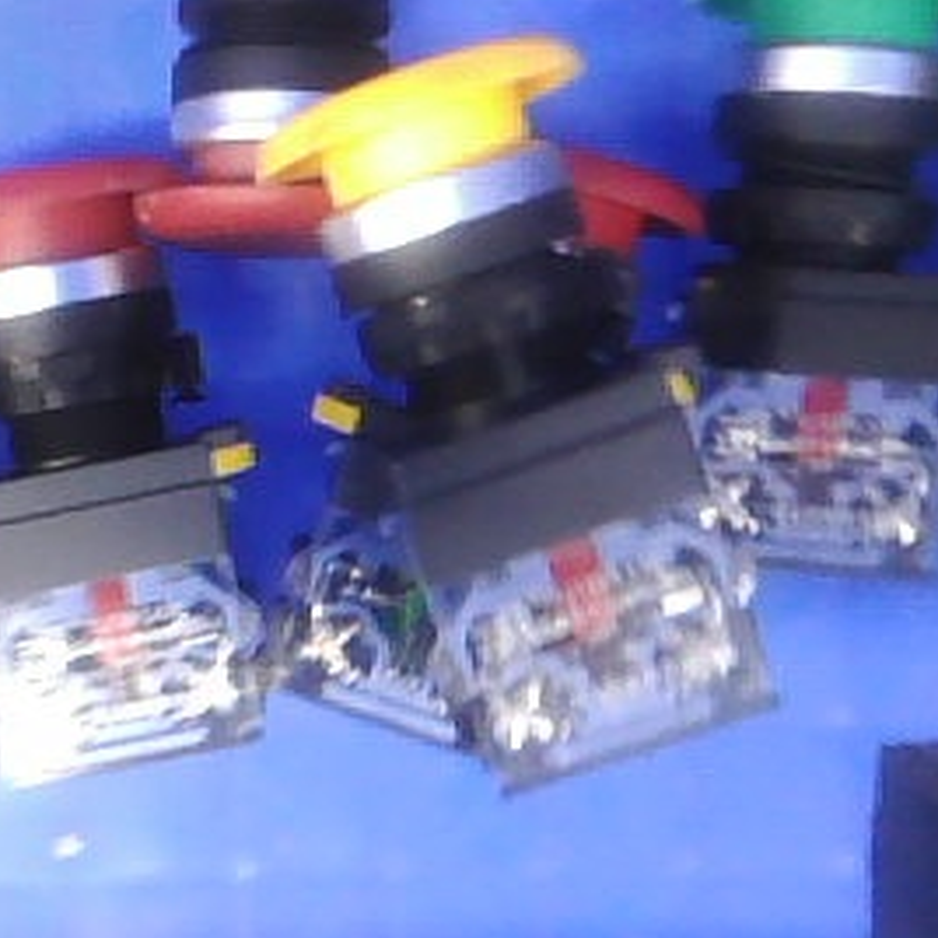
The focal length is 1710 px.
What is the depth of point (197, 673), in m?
0.219
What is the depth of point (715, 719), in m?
0.189
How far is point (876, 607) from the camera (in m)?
0.245
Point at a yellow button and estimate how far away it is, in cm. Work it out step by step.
Pixel: (442, 113)
Edges: (265, 178), (581, 64)
Span in pixels = sqrt((581 - 265)**2 + (178 - 64)**2) = 336 px
Actual span ~ 3.8 cm
Distance = focal length * actual span / span in pixels = 1710 * 3.8 / 336 = 19.3 cm
